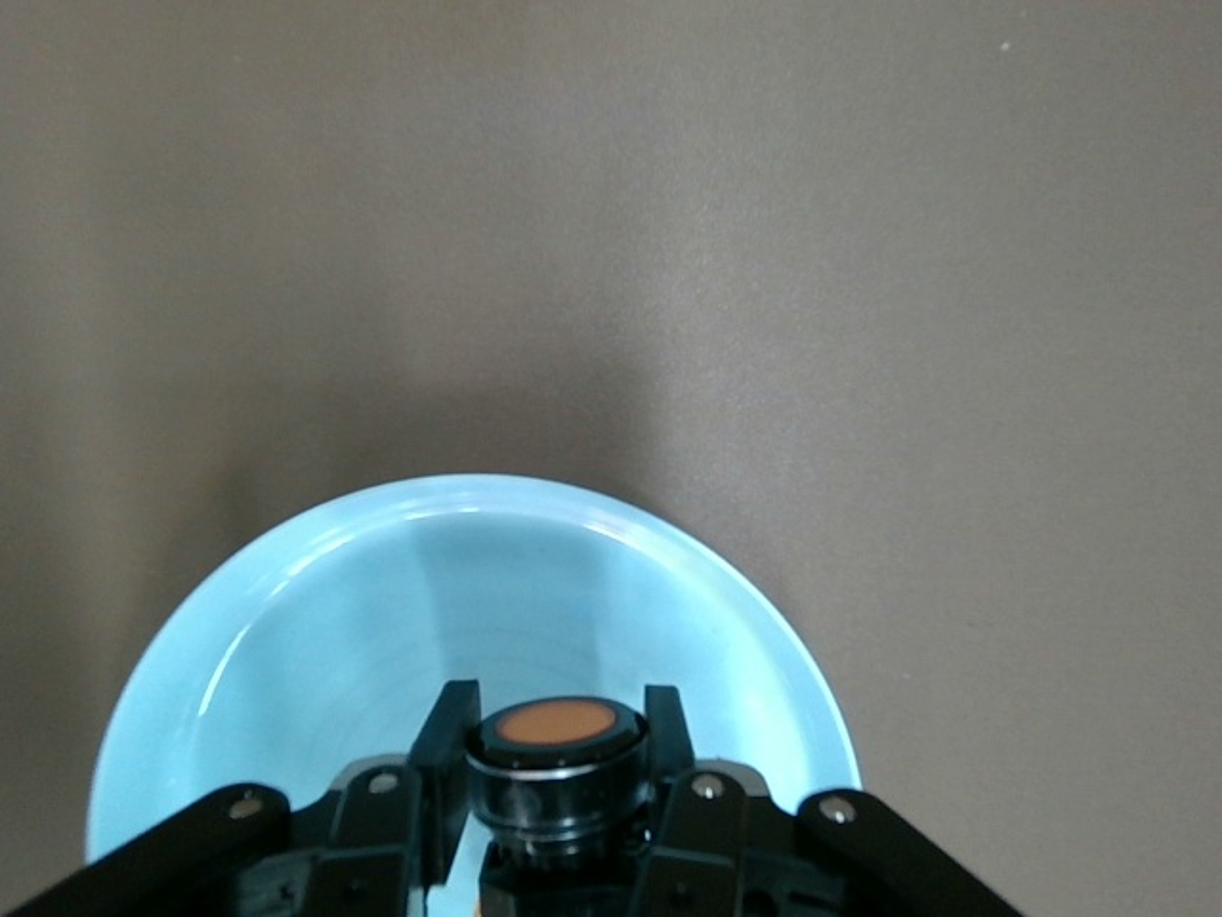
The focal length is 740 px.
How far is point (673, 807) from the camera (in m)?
0.111
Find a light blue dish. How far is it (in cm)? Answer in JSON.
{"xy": [302, 663], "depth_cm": 18.6}
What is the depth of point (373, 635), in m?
0.186
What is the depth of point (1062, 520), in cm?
19.3
